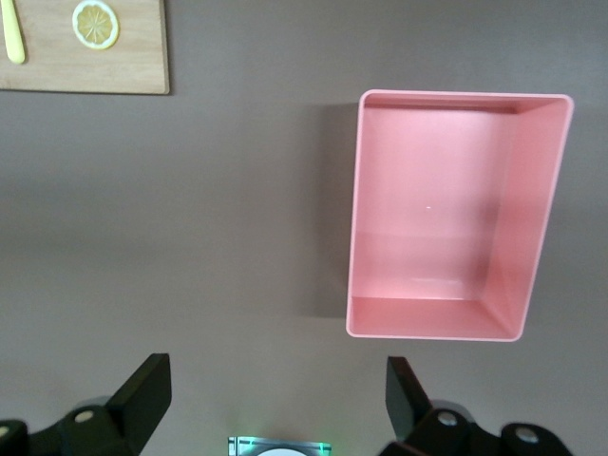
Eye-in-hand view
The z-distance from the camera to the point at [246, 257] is 23 in.
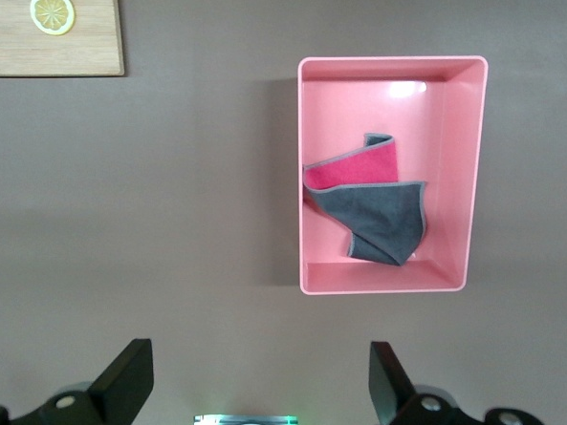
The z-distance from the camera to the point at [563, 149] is 23 in.
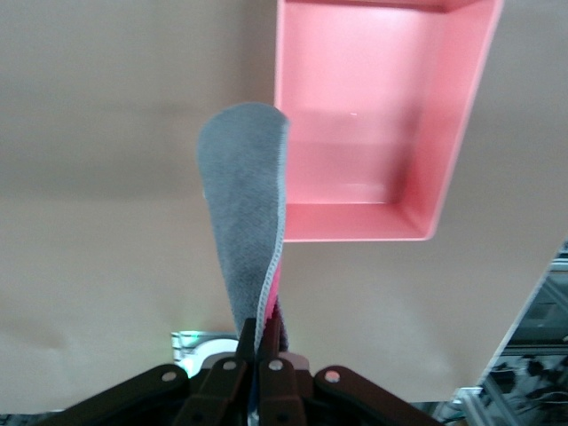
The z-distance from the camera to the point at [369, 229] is 21 in.
